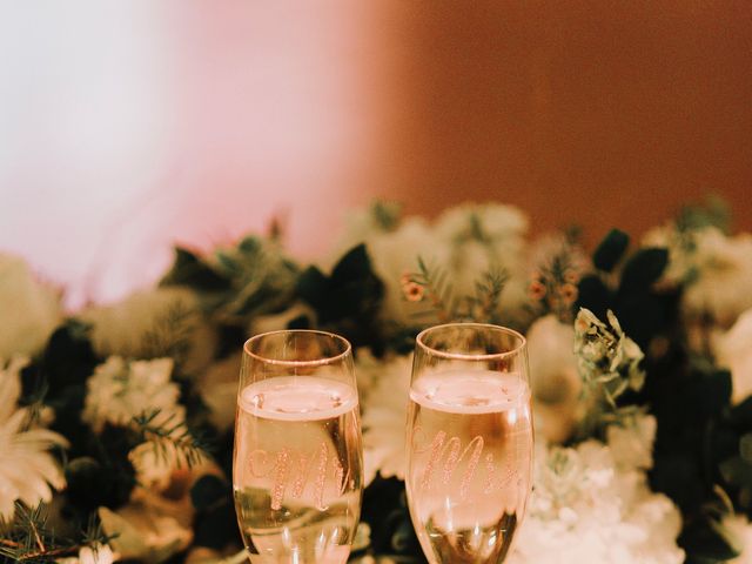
<question>What distance separates the pine needle sprig seen at (172, 438) from the white flower seen at (154, 328)?
[A] 9.6 centimeters [B] 46.0 centimeters [C] 21.0 centimeters [D] 4.4 centimeters</question>
<answer>A</answer>
<question>Okay, the glass rim seen at (471, 355) versus the white flower seen at (154, 328): which one's closer to the camera?
[A] the glass rim [B] the white flower</question>
<answer>A</answer>
<question>how far between the glass rim seen at (471, 355) and the point at (114, 349)
[A] 25.3 centimeters [B] 67.9 centimeters [C] 41.5 centimeters [D] 15.4 centimeters</question>
<answer>A</answer>
<question>How far is the point at (430, 307) from the point at (79, 333)?
[A] 9.3 centimeters [B] 19.9 centimeters</question>
<answer>B</answer>
